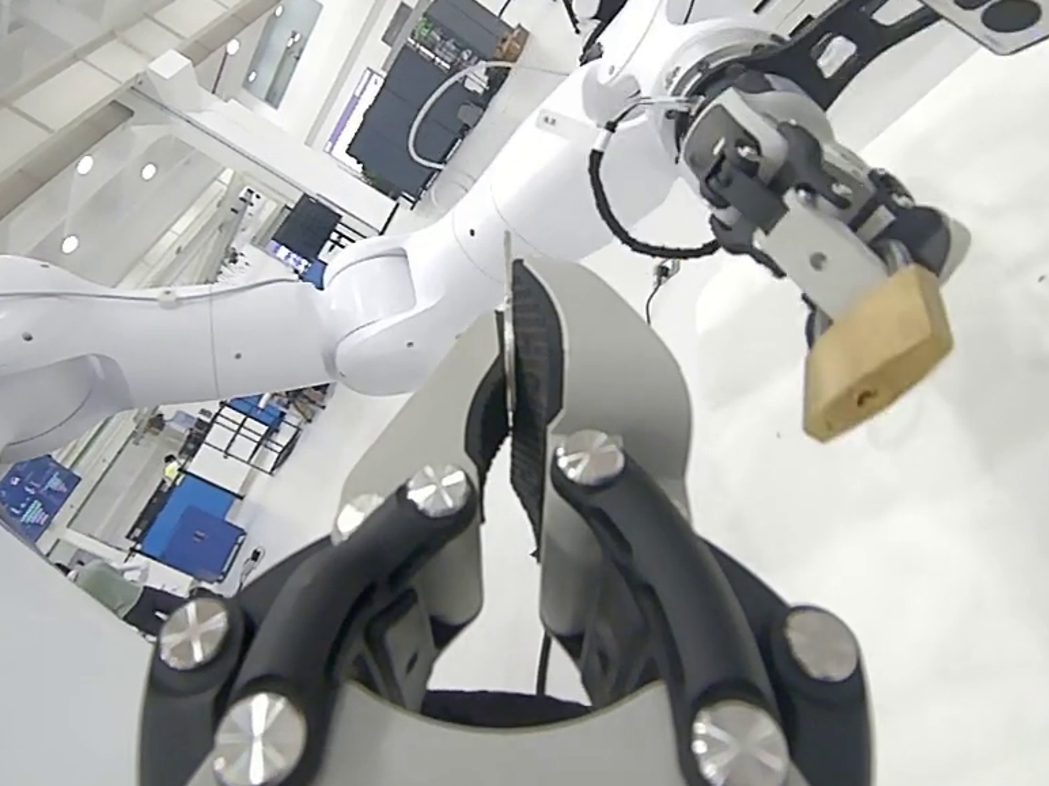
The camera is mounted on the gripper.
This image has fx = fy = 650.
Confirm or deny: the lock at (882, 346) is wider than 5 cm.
Nope.

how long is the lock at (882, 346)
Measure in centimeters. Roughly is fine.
About 5 cm.

